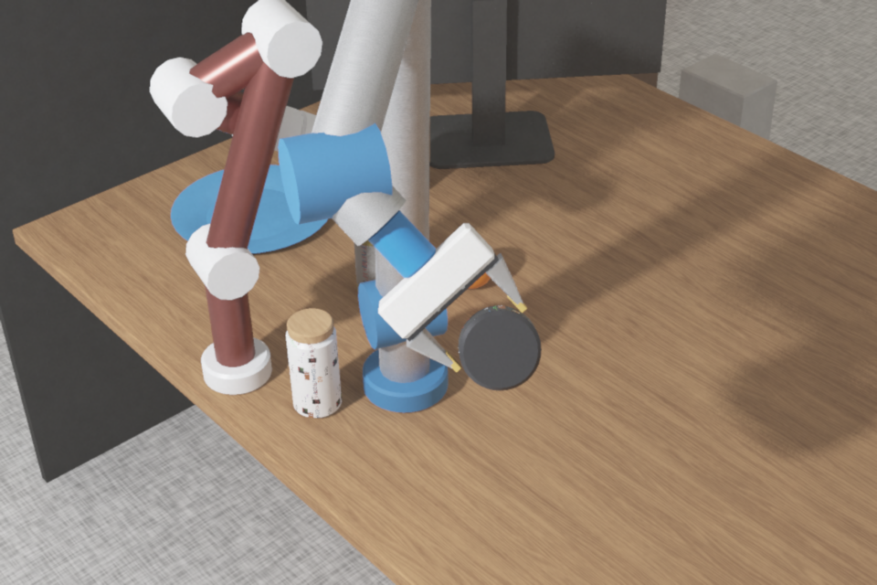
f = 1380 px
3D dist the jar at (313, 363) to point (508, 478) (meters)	0.29
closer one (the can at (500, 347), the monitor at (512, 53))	can
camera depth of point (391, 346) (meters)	1.81
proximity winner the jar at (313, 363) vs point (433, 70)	jar at (313, 363)
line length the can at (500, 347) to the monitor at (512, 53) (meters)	1.00
